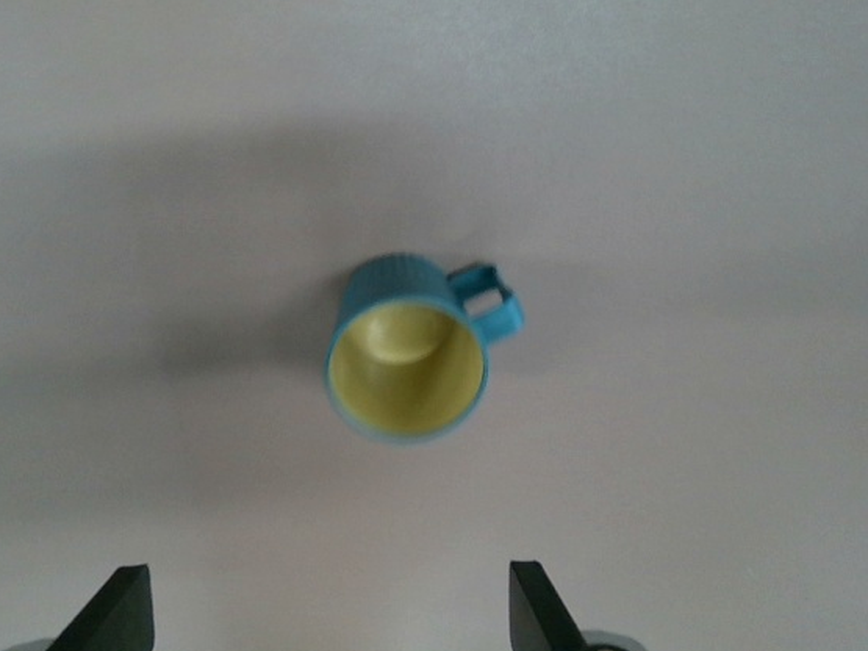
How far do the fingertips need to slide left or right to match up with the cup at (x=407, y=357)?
Right 0.037 meters
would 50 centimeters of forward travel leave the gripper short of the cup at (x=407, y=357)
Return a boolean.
False
